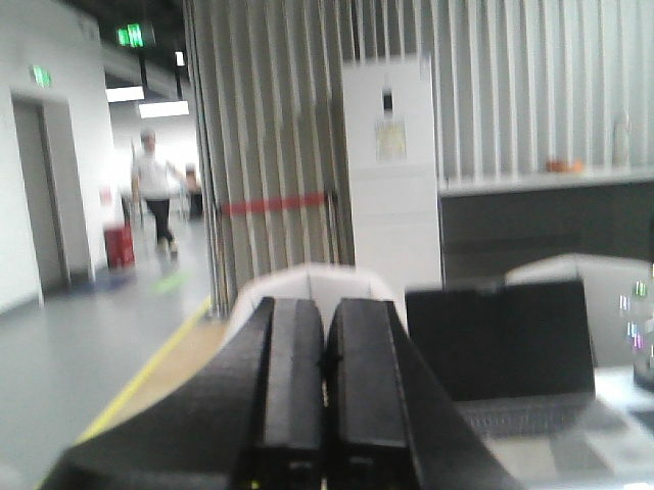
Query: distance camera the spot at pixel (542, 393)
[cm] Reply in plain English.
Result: The camera sees the spot at pixel (542, 393) at a depth of 84.9 cm.
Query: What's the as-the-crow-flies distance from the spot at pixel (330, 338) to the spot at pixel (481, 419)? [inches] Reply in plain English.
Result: The estimated distance from the spot at pixel (481, 419) to the spot at pixel (330, 338) is 31.0 in.
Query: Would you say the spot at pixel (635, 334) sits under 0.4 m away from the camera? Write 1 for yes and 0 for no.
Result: 0
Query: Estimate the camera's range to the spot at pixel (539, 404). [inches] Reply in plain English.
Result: From the lens, the spot at pixel (539, 404) is about 32.6 in away.
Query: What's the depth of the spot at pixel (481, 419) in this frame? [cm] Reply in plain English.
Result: The spot at pixel (481, 419) lies at roughly 79.9 cm from the camera.
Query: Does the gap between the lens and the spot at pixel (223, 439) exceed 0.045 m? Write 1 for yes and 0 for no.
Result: 1
